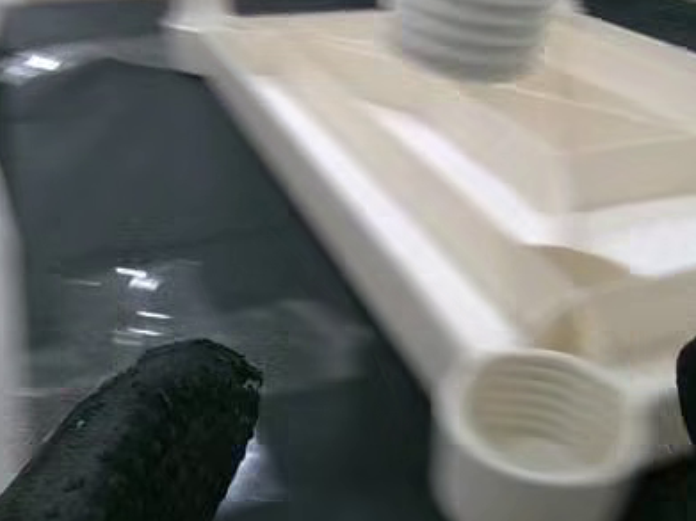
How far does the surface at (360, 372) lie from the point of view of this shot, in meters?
About 0.28 meters from the camera.
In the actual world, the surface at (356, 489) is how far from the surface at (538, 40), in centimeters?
Approximately 15 centimeters.
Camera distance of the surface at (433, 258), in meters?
Approximately 0.29 meters.
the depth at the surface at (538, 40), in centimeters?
Approximately 22 centimeters.
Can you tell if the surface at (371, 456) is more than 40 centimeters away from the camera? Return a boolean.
false
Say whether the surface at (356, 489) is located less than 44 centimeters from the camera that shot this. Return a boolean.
true
